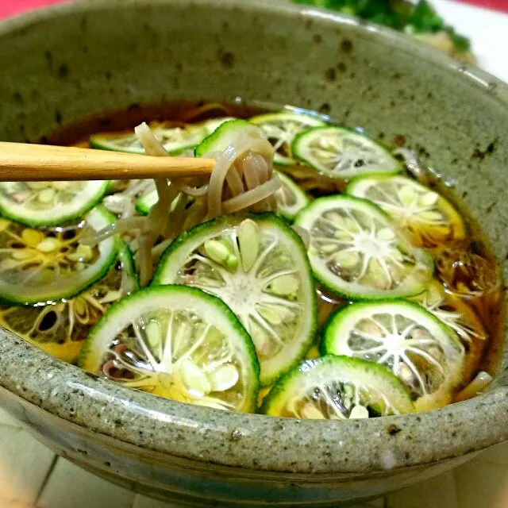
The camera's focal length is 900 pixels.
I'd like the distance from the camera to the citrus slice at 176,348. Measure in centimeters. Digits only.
20.2

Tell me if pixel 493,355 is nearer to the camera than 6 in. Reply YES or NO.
NO.

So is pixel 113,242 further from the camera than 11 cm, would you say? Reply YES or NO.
YES.

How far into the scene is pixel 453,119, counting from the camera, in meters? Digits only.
0.266

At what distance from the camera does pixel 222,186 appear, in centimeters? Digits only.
22.3

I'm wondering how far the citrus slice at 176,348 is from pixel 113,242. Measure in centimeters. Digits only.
4.3

